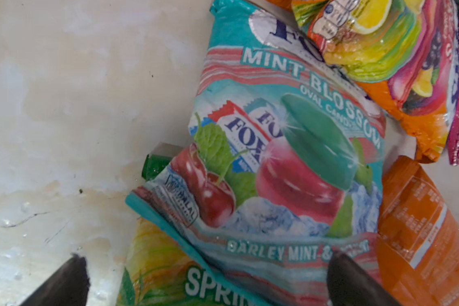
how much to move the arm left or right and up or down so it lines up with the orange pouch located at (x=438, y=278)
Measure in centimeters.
14.3 cm right and 7.3 cm down

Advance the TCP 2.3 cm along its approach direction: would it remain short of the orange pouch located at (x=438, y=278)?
yes

